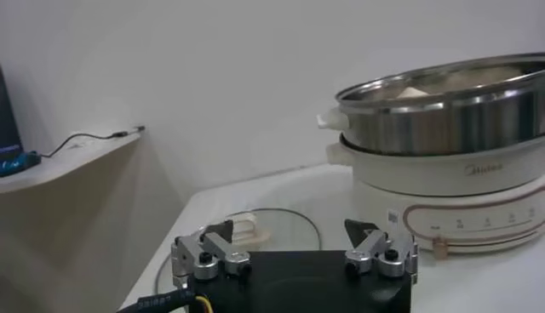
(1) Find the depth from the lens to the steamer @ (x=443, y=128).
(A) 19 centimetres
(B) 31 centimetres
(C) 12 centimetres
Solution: B
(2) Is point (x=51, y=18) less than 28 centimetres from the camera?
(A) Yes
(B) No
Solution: B
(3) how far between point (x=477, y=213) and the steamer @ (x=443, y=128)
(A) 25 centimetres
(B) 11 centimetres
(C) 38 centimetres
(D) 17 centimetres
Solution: B
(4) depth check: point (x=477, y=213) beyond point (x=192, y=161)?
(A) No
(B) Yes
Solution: A
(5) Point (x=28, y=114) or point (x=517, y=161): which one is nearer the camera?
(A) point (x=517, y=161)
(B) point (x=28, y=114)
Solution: A
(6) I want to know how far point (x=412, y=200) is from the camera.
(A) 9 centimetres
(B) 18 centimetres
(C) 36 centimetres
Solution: C
